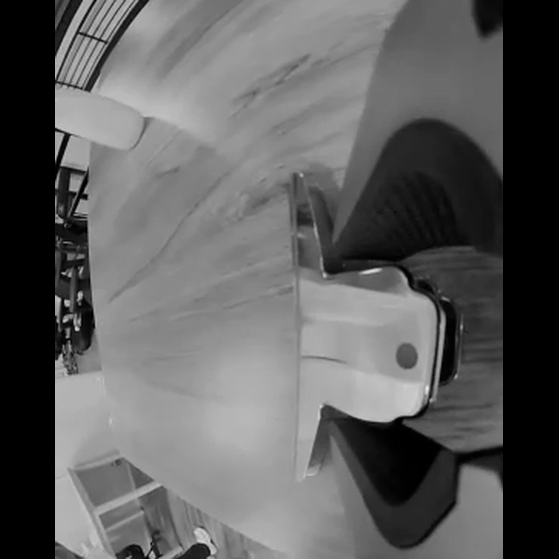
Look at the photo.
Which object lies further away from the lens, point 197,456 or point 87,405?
My answer is point 87,405.
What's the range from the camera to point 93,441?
About 1.58 metres.
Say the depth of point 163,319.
The depth is 0.20 metres.
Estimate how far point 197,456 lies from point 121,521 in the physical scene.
Around 3.19 metres, point to point.
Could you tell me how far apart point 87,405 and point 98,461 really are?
I get 0.67 metres.
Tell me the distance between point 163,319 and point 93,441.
~2.87 metres
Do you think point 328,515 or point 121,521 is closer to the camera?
Point 328,515.
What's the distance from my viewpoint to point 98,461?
Estimated at 1.50 metres.
